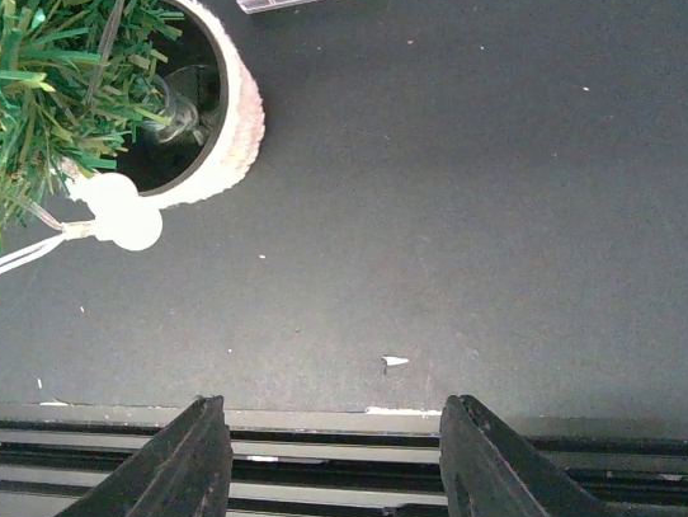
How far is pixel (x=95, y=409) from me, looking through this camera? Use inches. ~12.6 inches
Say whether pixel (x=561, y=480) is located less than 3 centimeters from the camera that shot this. no
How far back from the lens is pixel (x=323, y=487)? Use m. ~0.293 meters
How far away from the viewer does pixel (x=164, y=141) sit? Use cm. ~24.5 centimeters
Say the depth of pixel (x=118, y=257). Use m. ~0.310 meters
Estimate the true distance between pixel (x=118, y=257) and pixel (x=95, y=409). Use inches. ~4.1 inches
